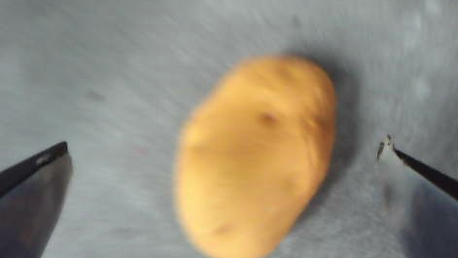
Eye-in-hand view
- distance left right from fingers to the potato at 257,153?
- 0.5 inches right
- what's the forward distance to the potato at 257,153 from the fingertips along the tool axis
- roughly 1.4 inches
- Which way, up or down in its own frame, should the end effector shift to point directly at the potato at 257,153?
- down
